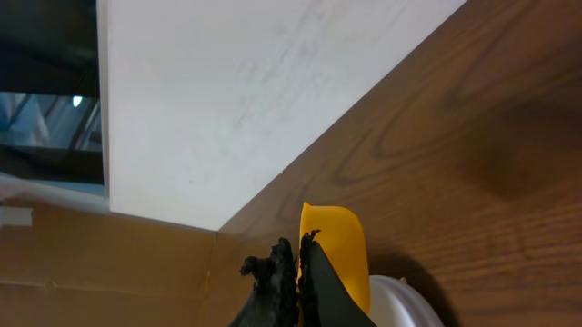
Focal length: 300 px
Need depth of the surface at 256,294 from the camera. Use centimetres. 6.8 centimetres
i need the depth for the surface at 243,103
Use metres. 0.474 metres
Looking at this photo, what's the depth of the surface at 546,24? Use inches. 9.3 inches
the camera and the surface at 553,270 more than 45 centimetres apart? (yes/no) no
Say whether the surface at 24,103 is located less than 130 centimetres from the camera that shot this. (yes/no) yes
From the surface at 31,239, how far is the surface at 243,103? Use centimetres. 78.1 centimetres
